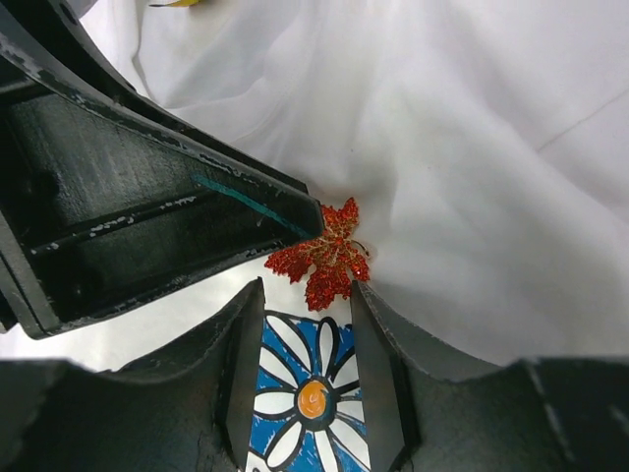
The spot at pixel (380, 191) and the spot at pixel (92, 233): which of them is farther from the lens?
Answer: spot at pixel (380, 191)
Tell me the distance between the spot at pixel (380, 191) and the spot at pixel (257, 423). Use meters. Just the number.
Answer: 0.119
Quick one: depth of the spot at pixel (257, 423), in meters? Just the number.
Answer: 0.176
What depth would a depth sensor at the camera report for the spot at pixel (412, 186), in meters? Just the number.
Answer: 0.137
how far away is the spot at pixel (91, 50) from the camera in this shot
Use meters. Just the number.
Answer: 0.133
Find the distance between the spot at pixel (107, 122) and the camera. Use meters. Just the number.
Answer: 0.103
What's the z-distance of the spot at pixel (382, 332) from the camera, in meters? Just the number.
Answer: 0.093
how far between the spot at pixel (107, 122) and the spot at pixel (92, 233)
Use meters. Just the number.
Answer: 0.031
